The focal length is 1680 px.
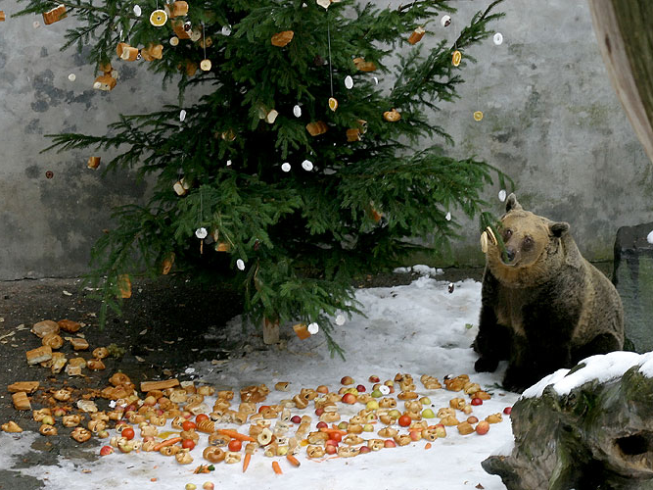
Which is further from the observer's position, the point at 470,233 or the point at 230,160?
the point at 470,233

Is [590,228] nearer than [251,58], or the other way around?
[251,58]

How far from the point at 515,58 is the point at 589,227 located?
1.58 m

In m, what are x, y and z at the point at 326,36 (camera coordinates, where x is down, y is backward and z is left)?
(-1.05, -8.49, 0.00)

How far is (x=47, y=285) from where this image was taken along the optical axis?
12.0 m

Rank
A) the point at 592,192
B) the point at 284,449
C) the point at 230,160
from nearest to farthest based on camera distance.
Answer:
the point at 284,449 < the point at 230,160 < the point at 592,192

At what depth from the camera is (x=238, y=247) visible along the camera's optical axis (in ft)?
27.5

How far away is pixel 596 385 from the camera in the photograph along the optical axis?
564 cm

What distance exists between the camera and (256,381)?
31.5 ft

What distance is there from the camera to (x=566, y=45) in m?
12.6

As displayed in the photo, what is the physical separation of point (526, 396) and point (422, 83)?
3495mm

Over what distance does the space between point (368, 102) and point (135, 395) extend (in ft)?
6.70

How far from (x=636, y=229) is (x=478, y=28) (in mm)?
2277

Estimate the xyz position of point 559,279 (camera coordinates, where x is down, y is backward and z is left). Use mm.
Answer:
(183, -8839, -1224)

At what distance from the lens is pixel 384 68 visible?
9819 mm

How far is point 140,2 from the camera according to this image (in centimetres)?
837

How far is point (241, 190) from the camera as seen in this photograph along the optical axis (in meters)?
8.88

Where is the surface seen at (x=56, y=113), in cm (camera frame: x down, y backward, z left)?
(-92, -1180, 189)

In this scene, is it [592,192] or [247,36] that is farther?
[592,192]

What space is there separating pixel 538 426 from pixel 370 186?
297 centimetres

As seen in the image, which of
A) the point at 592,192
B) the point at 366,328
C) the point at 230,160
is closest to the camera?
the point at 230,160

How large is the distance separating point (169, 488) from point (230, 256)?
2752 millimetres

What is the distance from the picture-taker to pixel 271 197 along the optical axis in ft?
29.4
